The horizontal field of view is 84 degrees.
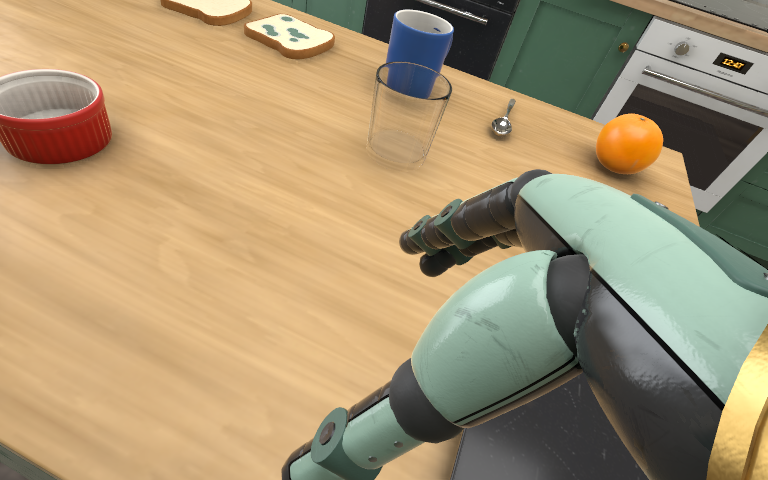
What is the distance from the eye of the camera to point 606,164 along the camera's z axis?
1.824 feet

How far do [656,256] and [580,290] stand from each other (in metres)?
0.012

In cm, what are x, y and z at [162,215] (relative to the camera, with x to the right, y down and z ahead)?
(-19.0, -2.1, 36.4)

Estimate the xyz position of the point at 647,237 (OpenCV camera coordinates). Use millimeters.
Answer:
(43, 0, 69)

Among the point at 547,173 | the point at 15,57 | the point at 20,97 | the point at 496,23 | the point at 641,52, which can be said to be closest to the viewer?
the point at 547,173

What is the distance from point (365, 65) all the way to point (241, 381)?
1.707ft

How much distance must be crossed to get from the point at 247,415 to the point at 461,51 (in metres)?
1.805

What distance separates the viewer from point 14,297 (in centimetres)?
28.8

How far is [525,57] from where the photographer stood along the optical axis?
1715 mm

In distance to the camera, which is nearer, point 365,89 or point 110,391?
point 110,391

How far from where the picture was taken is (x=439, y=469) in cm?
26.6

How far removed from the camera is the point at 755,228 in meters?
1.779

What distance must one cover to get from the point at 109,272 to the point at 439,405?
1.038 feet

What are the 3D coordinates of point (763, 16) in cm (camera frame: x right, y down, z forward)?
(141.2, -83.2, 157.9)

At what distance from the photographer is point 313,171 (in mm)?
446

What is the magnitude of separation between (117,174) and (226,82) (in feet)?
0.681

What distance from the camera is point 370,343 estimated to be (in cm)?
31.8

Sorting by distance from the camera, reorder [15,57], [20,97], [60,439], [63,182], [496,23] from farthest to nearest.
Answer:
[496,23] → [15,57] → [20,97] → [63,182] → [60,439]

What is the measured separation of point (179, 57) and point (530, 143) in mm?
481

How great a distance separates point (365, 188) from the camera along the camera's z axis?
44.4 centimetres

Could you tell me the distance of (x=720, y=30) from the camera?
1.397 metres

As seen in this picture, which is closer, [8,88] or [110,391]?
[110,391]
